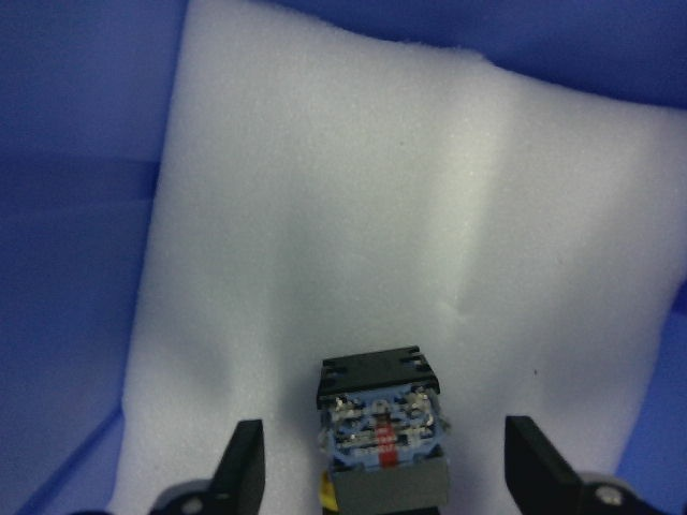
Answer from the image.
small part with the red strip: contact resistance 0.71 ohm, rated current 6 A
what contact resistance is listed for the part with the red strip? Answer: Its listed contact resistance is 0.71 ohm.
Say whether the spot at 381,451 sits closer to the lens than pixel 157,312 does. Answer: yes
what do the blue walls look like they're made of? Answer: They look like they're made of plastic.
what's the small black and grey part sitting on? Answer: It's sitting on a white, padded-looking sheet.
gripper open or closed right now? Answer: Open
